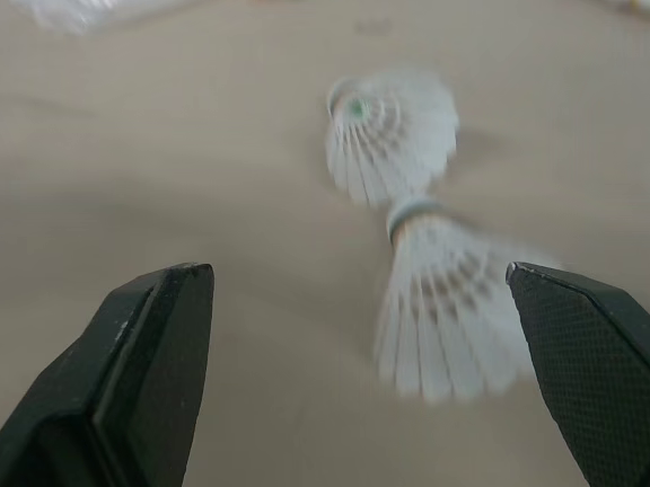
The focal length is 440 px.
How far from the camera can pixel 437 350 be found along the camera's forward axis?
0.170m

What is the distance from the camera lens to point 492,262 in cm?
18.5

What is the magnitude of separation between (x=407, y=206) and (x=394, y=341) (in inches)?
2.71

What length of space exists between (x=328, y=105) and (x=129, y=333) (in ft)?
0.747

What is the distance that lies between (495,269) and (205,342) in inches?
5.16

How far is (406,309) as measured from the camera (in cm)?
18.2

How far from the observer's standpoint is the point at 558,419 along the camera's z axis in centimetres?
8.3

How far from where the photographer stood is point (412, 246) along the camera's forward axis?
0.192 m

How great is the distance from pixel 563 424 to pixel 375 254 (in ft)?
0.425

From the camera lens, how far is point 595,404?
0.072 meters

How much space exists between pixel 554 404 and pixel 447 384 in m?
0.079

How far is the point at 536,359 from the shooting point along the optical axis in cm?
9.2

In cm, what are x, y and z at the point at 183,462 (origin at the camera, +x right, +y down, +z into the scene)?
(-2.4, 3.7, 7.3)

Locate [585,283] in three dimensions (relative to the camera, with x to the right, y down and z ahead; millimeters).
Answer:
(48, 7, 81)

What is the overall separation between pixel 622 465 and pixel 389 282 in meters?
0.127

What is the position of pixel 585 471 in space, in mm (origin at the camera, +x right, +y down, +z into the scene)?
(44, 39, 75)

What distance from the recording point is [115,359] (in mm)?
60

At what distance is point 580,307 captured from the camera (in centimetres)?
7.6
